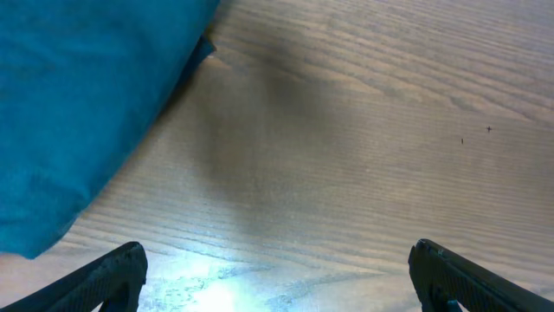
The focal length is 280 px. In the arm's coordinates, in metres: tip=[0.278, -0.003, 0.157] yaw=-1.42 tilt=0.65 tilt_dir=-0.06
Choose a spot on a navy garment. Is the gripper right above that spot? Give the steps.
Navy garment: at (97, 55)
Going straight down, the gripper lands at: (248, 224)
Error right in the image ≈ -0.107 m
Error up in the image ≈ 0.112 m
Image right, in the arm's axes = (cos(yaw), sin(yaw)) = (cos(-1.42), sin(-1.42)) = (0.150, -0.989)
Image up, in the arm's axes = (-sin(yaw), cos(yaw)) = (0.989, 0.150)
Move = error right * image right + error up * image up = -0.107 * (0.150, -0.989) + 0.112 * (0.989, 0.150) = (0.095, 0.123) m
Goal = tip + move = (0.278, -0.003) + (0.095, 0.123) = (0.373, 0.120) m
Length of the move = sqrt(0.095^2 + 0.123^2) = 0.155 m
Lined up (within 0.02 m)? 0.155 >= 0.02, so no
